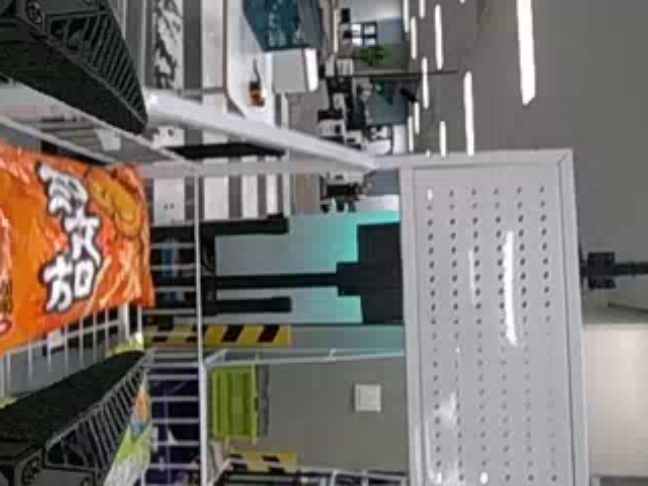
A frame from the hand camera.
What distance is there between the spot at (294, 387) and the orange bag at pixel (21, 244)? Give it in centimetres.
It's about 198.7 centimetres.
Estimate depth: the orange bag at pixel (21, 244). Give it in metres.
Estimated at 0.319 metres.
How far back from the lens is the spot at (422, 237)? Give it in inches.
About 19.7 inches from the camera.
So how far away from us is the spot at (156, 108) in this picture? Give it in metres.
0.291 metres, roughly.
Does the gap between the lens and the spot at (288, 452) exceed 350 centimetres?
no
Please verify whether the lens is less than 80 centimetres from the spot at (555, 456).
yes
